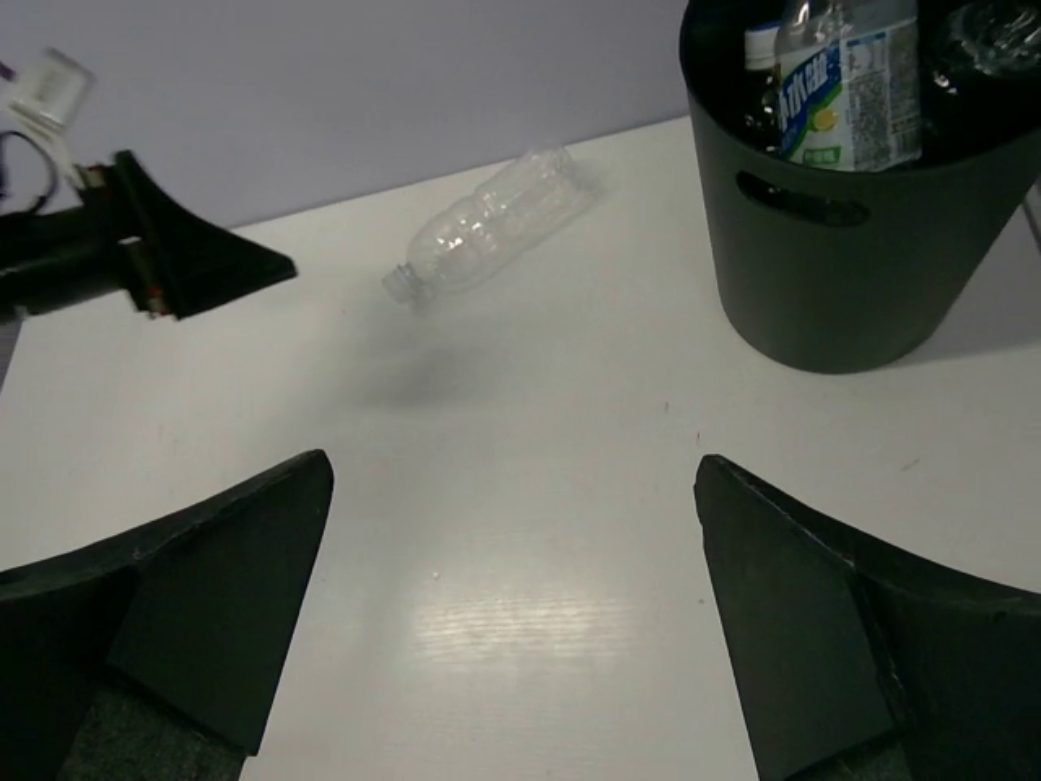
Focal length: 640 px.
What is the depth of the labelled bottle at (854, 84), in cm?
32.0
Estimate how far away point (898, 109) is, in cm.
33.2
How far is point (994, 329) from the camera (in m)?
0.463
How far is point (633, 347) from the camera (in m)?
0.544
